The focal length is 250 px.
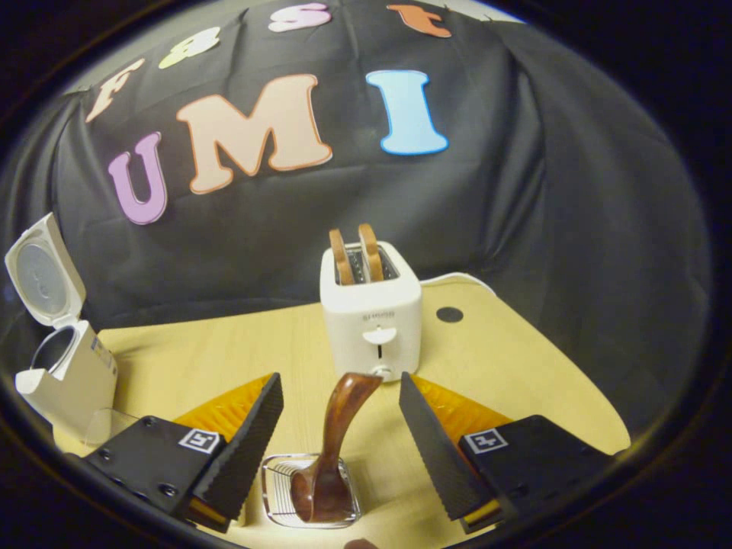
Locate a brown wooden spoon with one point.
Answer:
[333,438]

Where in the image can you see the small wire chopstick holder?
(278,496)

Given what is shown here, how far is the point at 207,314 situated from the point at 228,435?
2.360 ft

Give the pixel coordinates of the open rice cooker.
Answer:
(69,370)

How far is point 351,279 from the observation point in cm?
34.3

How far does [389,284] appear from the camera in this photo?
294 millimetres

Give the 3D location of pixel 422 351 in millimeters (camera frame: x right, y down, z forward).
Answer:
(98, 146, 389)

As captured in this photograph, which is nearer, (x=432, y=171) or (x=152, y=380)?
(x=152, y=380)

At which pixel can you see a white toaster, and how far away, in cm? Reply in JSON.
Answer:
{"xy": [371, 320], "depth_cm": 27.0}

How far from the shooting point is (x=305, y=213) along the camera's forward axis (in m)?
0.576

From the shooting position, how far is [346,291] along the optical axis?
289mm

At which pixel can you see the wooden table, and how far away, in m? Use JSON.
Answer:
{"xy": [530, 381], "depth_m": 0.287}

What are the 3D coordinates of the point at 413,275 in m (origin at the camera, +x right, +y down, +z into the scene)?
(0.061, 0.002, 0.310)

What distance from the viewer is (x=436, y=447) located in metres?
0.075

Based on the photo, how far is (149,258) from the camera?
50.0cm

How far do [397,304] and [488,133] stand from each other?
0.618 m

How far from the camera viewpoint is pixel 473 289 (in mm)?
554

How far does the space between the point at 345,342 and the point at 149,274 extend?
66.5cm

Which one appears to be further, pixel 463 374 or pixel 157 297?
pixel 157 297

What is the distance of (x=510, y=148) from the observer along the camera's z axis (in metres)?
0.526

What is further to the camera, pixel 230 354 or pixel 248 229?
pixel 248 229

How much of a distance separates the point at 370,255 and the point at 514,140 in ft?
2.056
